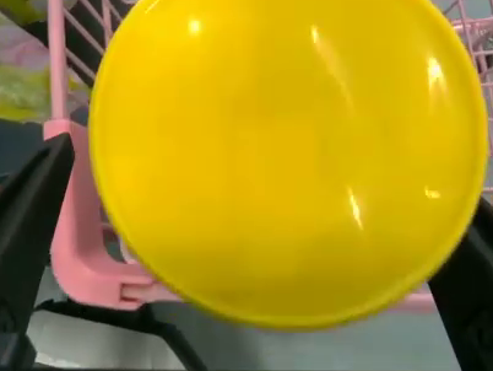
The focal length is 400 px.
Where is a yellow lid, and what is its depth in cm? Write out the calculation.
Location: (287, 109)
Endpoints: (90, 134), (485, 134)
Size in the image = 485 − 90 = 395 px
True size ≈ 6.4 cm
Distance = focal length × true size ÷ size in the image = 400 × 6.4 ÷ 395 = 6.5 cm
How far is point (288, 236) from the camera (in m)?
0.064
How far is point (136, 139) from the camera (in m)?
0.065
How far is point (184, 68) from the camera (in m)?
0.066
